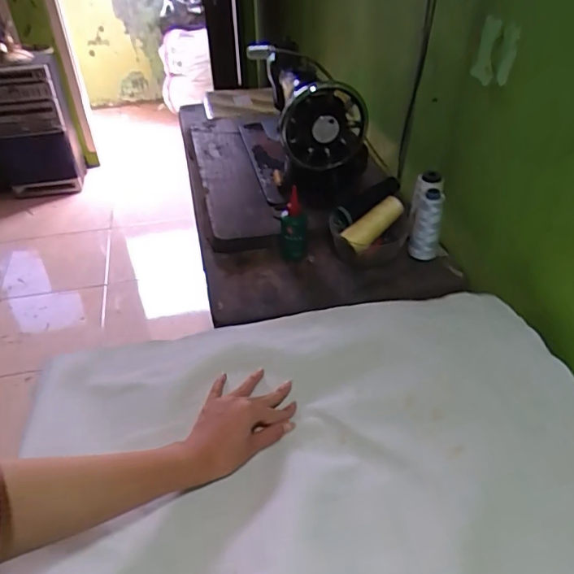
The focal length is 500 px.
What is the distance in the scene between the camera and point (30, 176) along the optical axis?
2.253 meters

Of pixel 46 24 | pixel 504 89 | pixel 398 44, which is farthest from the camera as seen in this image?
pixel 46 24

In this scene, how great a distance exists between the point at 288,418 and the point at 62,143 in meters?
2.095

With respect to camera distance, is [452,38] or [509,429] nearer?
[509,429]

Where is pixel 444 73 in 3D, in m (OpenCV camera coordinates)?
(0.249, -0.338, 0.788)

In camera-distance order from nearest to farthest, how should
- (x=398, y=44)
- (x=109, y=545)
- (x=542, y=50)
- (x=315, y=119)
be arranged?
(x=109, y=545) < (x=542, y=50) < (x=315, y=119) < (x=398, y=44)

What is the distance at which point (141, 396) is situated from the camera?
0.588m

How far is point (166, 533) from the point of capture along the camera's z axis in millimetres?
452

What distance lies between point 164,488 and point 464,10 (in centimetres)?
73.1

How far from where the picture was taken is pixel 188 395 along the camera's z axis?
23.30 inches

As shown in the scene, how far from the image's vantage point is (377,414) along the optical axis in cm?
56.2

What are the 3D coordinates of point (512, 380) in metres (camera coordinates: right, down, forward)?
(0.250, 0.103, 0.551)

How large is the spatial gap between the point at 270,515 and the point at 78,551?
169 millimetres

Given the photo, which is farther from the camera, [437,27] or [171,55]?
[171,55]

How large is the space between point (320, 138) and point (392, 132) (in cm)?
46.3

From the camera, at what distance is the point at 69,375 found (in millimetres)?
614

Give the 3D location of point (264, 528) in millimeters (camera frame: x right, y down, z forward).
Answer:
(-20, 217, 446)

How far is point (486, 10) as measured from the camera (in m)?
0.663

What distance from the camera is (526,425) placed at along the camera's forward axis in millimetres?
515

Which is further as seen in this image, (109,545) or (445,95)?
(445,95)

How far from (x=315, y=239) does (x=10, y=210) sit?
2064 mm

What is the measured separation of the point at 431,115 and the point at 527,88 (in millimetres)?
226

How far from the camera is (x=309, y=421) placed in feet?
1.848
